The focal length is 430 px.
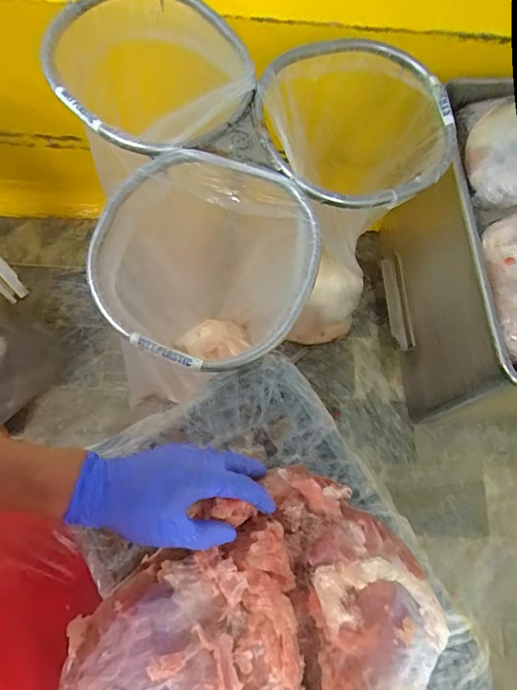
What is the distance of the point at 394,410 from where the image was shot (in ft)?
4.203

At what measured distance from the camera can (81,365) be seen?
1.335m

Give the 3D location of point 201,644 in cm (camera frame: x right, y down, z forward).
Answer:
(-4.9, 25.5, 36.4)

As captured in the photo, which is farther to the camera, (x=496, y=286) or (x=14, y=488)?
(x=496, y=286)

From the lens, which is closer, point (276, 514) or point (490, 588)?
point (276, 514)

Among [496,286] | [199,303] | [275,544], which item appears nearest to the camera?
[275,544]

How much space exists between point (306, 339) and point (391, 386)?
1.065 feet

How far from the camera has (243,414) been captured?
22.70 inches

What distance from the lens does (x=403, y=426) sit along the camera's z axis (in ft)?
4.222

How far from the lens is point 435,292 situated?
3.297 ft

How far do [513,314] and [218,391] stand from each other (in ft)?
1.653

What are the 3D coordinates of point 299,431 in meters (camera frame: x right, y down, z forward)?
(0.055, 0.115, 0.572)

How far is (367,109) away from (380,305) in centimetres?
68.7

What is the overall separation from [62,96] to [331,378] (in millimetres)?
1006

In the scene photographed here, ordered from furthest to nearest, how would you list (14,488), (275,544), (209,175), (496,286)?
(496,286) > (209,175) > (275,544) > (14,488)

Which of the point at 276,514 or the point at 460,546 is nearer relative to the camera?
the point at 276,514

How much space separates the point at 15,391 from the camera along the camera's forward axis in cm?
123.5

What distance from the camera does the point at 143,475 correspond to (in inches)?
14.61

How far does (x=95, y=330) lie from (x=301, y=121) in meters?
0.909

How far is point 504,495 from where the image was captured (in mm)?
1276

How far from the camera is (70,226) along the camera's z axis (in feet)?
4.867

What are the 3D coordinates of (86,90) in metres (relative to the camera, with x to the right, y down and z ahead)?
(-0.366, -0.541, 0.907)

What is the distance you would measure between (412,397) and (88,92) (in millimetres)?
1010
